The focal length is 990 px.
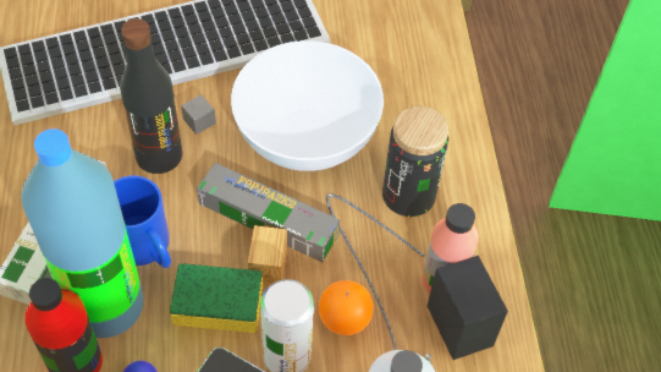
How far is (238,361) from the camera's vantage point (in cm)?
108.2

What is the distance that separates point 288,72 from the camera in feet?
4.198

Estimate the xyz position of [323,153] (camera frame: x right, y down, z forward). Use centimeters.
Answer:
(-0.9, -4.1, 124.7)

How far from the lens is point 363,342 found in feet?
3.642

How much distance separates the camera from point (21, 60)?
1300 millimetres

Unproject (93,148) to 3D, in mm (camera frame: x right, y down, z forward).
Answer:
(-302, -47, 1245)

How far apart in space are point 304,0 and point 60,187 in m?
0.593

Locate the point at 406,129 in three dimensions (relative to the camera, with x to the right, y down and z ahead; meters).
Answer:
(0.084, -0.063, 1.099)

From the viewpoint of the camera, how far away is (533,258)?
7.003 ft

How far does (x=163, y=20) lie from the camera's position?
1.350m

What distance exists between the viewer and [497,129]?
2.326 metres

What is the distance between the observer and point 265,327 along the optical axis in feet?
3.278

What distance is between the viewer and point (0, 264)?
3.763ft
